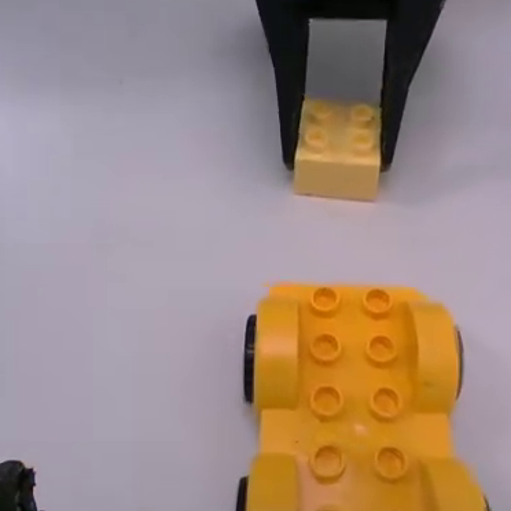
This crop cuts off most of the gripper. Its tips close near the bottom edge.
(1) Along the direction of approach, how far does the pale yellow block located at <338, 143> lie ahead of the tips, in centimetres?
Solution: 14.0 cm
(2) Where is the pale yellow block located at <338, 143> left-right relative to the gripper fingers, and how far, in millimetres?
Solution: right by 16 mm
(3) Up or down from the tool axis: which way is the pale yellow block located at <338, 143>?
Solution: up
